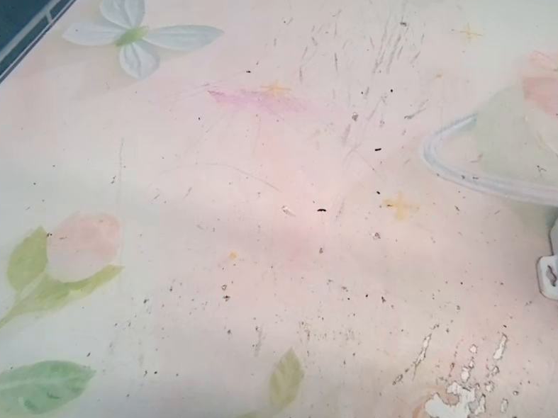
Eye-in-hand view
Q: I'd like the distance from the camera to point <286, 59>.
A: 40.7 cm
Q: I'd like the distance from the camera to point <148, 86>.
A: 38.2 cm
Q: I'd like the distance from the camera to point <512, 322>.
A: 25.5 cm
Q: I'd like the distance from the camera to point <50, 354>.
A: 25.3 cm
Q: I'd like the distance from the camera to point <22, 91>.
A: 37.6 cm
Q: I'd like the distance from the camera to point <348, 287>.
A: 27.2 cm
